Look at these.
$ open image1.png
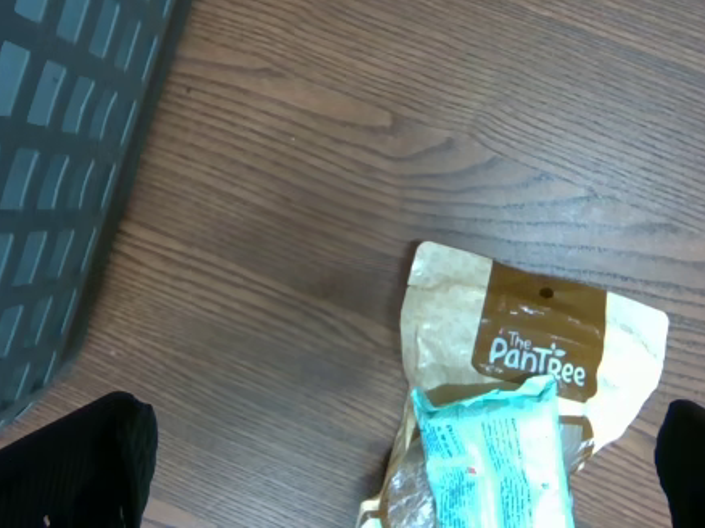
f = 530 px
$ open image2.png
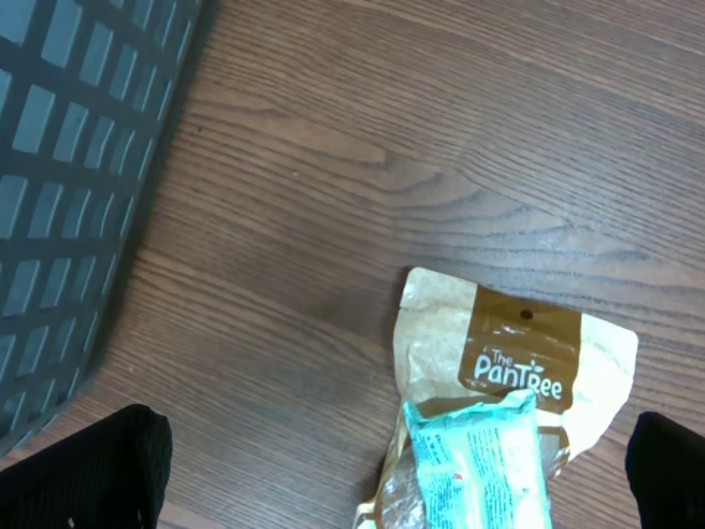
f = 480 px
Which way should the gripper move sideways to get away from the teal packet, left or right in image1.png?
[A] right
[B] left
[B] left
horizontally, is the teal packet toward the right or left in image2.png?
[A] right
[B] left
[A] right
